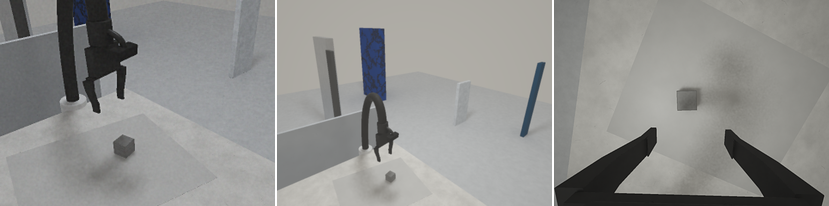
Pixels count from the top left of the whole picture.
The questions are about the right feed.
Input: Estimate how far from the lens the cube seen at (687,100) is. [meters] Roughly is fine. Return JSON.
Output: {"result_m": 0.23}
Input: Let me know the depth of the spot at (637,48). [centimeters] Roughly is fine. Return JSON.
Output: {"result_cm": 25}
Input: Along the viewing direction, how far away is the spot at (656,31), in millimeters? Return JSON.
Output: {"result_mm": 248}
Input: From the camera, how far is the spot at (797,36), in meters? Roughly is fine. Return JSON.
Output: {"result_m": 0.25}
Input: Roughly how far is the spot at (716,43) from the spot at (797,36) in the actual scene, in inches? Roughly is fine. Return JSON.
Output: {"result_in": 7}
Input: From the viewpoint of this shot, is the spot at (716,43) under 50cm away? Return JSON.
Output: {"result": true}
